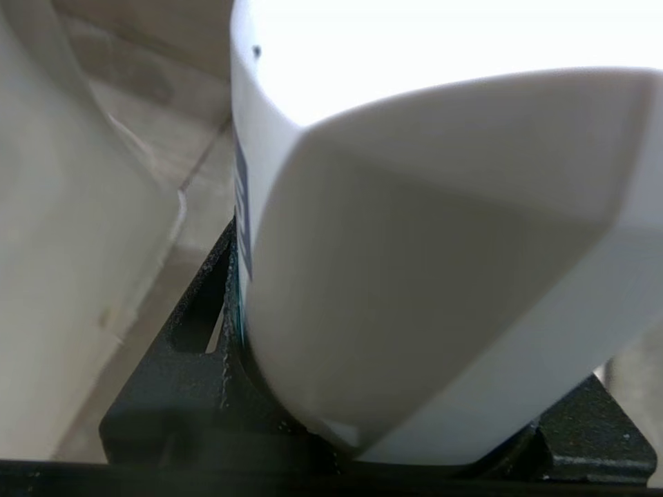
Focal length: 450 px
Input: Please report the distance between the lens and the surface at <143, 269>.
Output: 15.0 inches
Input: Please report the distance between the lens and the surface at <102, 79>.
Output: 19.1 inches
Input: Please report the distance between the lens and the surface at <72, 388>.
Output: 12.6 inches
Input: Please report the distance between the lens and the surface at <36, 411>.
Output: 11.7 inches
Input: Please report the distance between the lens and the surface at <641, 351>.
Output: 16.5 inches
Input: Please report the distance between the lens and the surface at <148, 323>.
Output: 14.7 inches
